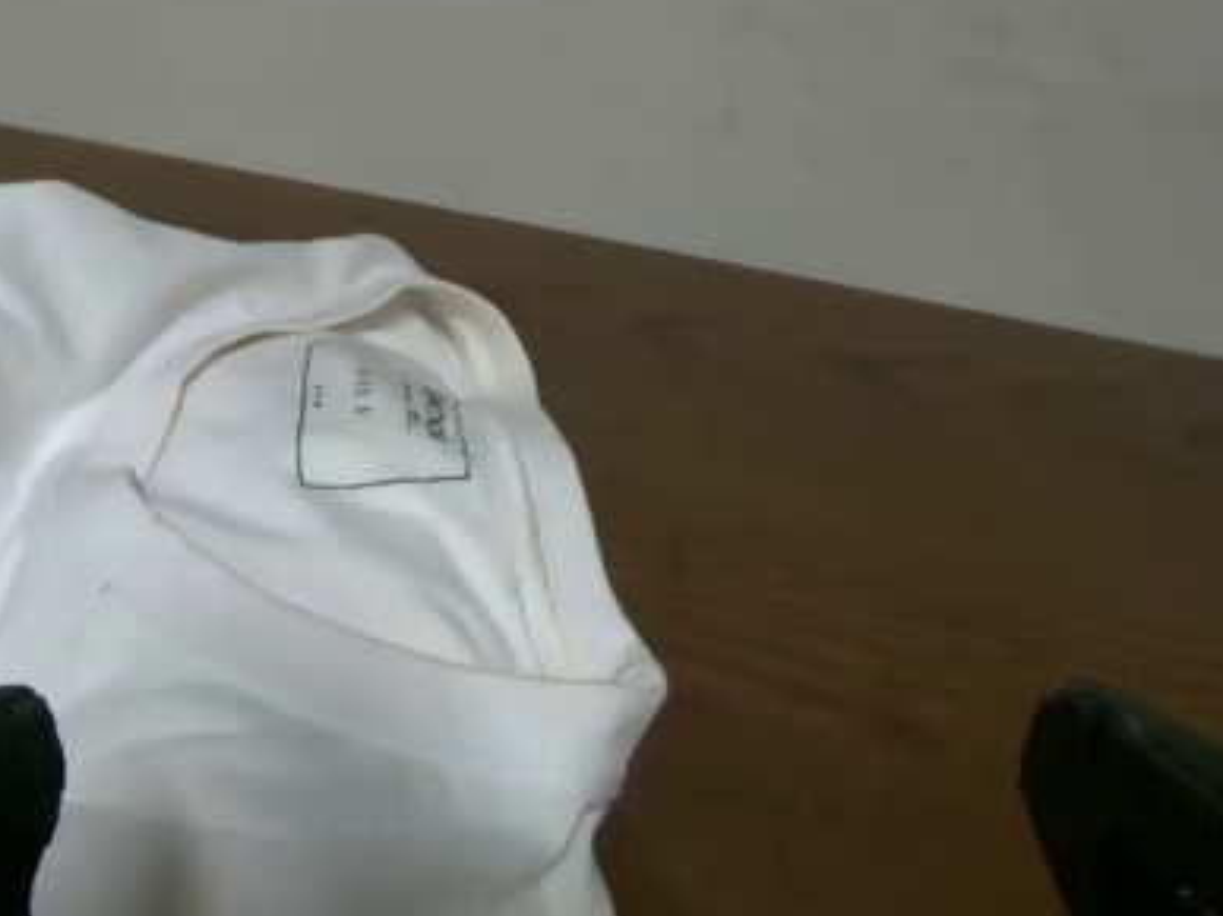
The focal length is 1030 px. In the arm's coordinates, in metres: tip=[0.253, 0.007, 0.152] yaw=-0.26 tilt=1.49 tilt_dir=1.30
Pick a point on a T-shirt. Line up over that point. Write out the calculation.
T-shirt: at (4, 563)
Spot straight below the gripper: below the image
Error right in the image ≈ -0.095 m
Error up in the image ≈ 0.094 m
Image right, in the arm's axes = (cos(yaw), sin(yaw)) = (cos(-0.26), sin(-0.26)) = (0.966, -0.257)
Image up, in the arm's axes = (-sin(yaw), cos(yaw)) = (0.257, 0.966)
Move = error right × image right + error up × image up = -0.095 × (0.966, -0.257) + 0.094 × (0.257, 0.966) = (-0.068, 0.115) m
New position = tip + move = (0.253, 0.007) + (-0.068, 0.115) = (0.185, 0.122) m
Length of the move = √((-0.068)² + 0.115²) = 0.134 m
Lined up before the move (within 0.02 m)? 0.134 ≥ 0.02, so no
